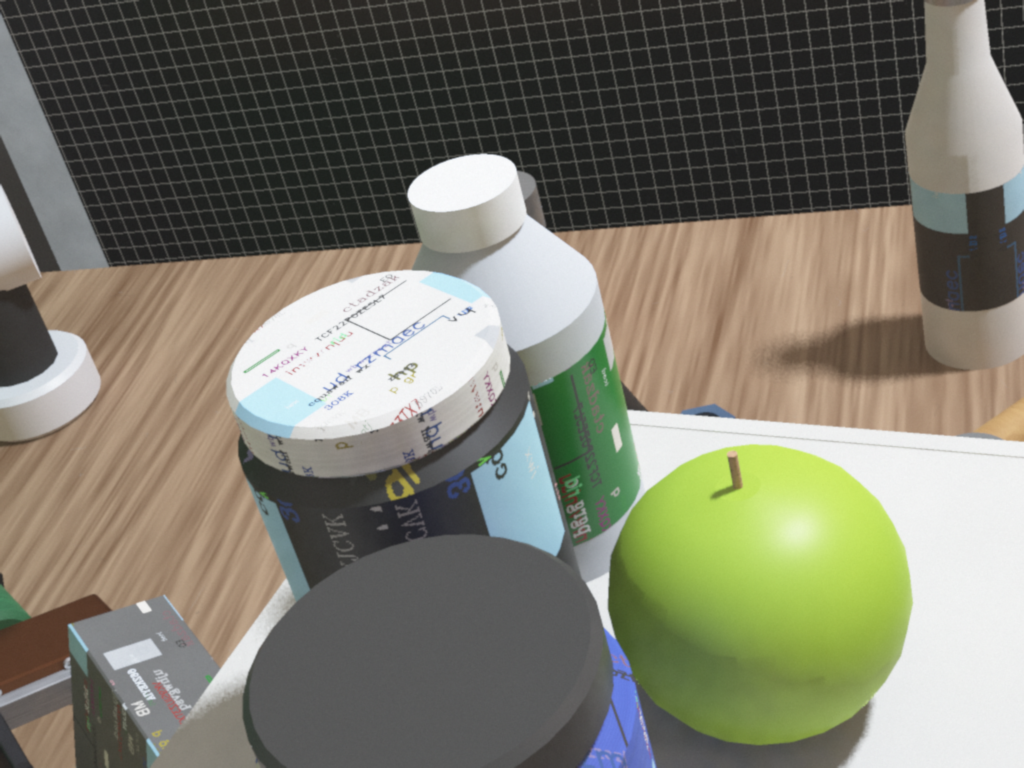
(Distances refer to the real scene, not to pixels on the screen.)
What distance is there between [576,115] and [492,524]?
3.287ft

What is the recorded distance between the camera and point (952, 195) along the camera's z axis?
85.4 centimetres

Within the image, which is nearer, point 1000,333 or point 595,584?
point 595,584

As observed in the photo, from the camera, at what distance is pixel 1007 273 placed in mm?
881

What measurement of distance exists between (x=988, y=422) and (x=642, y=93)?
567 mm

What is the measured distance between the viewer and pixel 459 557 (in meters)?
0.332

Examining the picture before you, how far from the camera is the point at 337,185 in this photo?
1447mm

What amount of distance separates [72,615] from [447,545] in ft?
1.423

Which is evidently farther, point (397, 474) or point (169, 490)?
point (169, 490)

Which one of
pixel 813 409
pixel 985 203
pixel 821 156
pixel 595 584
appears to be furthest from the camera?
pixel 821 156

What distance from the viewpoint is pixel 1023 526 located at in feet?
1.514

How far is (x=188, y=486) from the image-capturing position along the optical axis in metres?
0.995

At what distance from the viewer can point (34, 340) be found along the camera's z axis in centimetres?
106.7

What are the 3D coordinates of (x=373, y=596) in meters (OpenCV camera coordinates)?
(-0.028, 0.043, 0.329)

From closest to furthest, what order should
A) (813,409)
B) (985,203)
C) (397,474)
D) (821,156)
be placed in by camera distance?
1. (397,474)
2. (985,203)
3. (813,409)
4. (821,156)

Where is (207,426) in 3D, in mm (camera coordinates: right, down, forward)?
(-196, 27, 1045)

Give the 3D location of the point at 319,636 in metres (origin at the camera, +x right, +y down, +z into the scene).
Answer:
(-0.038, 0.050, 0.322)

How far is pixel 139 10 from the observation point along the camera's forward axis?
138.3 cm

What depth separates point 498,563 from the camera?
328 mm

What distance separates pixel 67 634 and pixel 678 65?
2.522 ft

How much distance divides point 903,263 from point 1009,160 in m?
0.178

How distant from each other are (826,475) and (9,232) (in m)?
0.742

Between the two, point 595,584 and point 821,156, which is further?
point 821,156
